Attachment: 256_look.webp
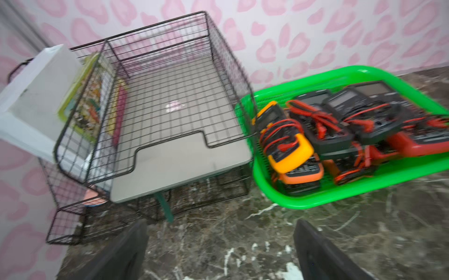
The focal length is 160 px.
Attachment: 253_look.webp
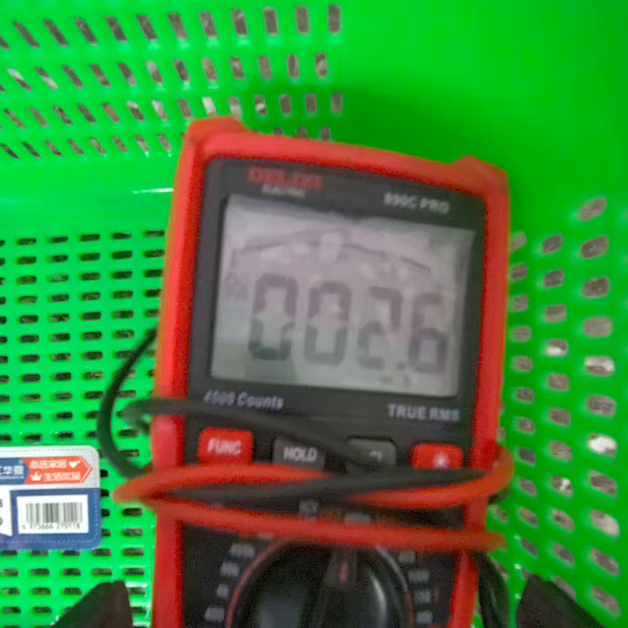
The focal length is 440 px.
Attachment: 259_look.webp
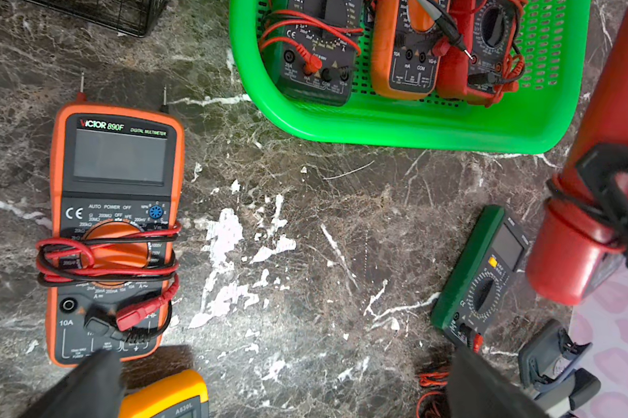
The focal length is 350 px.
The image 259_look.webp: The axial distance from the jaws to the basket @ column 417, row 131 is 19.3 cm.
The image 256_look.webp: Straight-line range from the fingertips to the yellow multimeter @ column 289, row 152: 19.4 cm.
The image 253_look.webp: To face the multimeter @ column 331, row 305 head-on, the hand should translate 0.1 cm right and 5.7 cm up.
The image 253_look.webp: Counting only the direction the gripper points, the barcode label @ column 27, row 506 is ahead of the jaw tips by 5.4 cm.
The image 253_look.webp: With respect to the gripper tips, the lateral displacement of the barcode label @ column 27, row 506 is 10.7 cm left.
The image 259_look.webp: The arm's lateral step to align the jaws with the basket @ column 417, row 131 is 10.4 cm right.
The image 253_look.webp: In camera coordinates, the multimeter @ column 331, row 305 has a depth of 9.1 cm.
